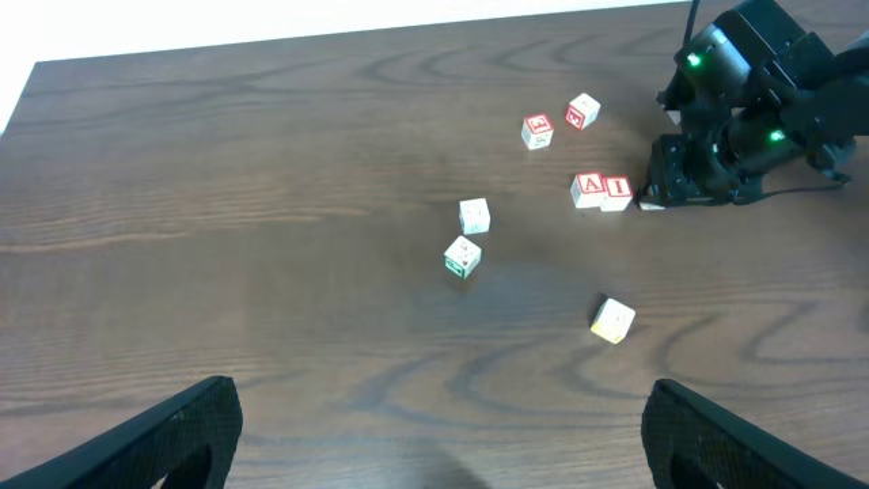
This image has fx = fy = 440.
Query: Tell me the sideways offset of the plain pale block at (475, 218) relative to the end effector. (in centimetres)
Result: right by 4.3 cm
Query: How far forward along the tool axis does the plain pale block at (475, 218) sit relative to the gripper's fingertips? (in centimetres)
Result: 39.6 cm
